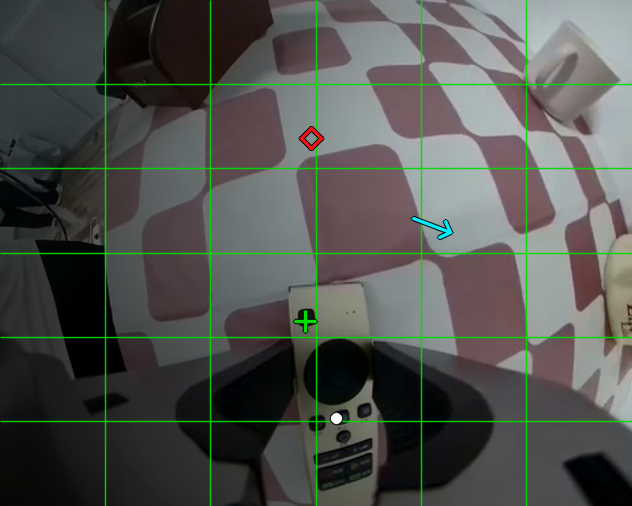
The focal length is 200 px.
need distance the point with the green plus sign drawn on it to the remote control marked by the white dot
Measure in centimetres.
5.9cm
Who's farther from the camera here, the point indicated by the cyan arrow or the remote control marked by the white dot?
The point indicated by the cyan arrow
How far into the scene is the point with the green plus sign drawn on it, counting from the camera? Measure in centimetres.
11.1cm
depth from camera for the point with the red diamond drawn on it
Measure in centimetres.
13.5cm
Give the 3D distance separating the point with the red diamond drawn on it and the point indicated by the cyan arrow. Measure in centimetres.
11.9cm
